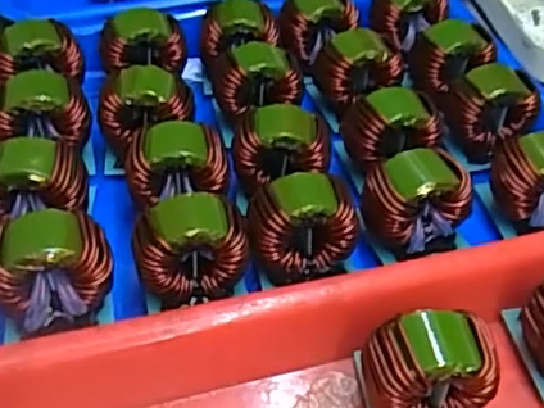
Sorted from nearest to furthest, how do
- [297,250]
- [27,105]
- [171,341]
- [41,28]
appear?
[171,341], [297,250], [27,105], [41,28]

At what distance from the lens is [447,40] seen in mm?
421

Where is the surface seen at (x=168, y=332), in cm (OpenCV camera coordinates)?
(-4.0, 5.0, 28.1)

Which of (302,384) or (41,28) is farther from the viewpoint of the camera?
(41,28)

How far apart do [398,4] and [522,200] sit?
16.7 centimetres

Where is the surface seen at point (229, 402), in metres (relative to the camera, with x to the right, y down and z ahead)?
(-0.018, 0.081, 0.298)

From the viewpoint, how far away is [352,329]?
308mm

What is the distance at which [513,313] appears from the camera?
0.328 metres

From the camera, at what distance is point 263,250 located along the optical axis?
1.054 ft

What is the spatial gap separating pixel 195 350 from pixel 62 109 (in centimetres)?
15.5

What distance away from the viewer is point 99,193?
38.3 centimetres

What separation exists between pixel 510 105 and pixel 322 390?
19.1cm

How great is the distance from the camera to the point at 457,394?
277mm

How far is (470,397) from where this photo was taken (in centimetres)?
27.6

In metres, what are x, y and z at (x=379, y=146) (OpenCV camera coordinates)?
(0.054, -0.029, 0.367)

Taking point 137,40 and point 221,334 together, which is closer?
point 221,334

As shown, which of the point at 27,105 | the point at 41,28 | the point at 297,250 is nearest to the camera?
the point at 297,250

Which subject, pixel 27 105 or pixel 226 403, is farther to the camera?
pixel 27 105

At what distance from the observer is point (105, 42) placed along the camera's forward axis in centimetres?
42.2

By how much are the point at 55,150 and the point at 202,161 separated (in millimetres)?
67

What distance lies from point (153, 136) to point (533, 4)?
0.976 ft

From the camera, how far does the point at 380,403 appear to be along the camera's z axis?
0.270m

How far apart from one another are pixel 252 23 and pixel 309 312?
19.4cm
